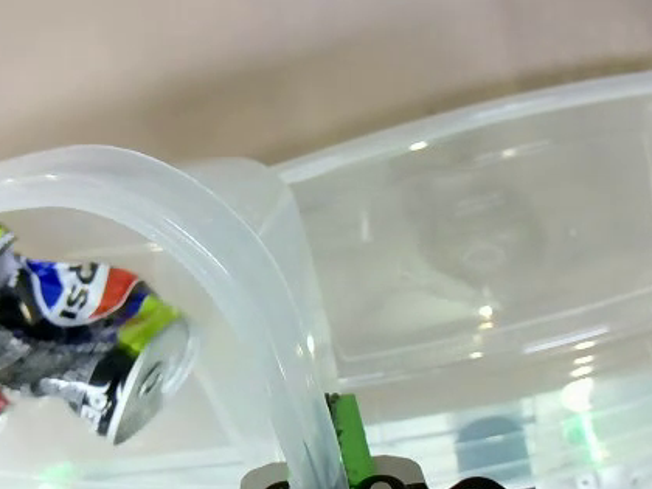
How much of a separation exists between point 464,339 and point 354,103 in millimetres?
171

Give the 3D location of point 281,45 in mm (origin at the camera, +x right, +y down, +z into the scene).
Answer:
(-25, -114, 307)

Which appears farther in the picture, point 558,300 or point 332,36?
point 558,300

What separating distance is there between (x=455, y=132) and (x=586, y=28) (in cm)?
10.1

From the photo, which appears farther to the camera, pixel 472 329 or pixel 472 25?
pixel 472 329

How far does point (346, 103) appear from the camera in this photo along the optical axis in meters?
0.317

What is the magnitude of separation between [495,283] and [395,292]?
6.6cm

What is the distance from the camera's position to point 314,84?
0.315 metres

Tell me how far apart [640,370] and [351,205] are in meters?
0.246

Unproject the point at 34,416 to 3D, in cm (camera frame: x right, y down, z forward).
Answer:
(-26.1, 14.9, 44.0)

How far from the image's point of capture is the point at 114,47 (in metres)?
0.314

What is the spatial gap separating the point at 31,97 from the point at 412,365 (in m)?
0.317

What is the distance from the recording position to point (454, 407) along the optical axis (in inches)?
15.43

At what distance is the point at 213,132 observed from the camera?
1.086ft

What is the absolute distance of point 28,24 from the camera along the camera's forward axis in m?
0.310

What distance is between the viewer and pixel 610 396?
375 mm

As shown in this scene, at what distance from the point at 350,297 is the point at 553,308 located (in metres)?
0.137

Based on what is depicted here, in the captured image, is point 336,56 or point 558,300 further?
point 558,300

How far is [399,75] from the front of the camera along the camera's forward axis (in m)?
0.308

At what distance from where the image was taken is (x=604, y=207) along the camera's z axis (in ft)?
1.058

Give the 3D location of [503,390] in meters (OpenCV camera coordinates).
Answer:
(0.129, 0.103, 0.382)
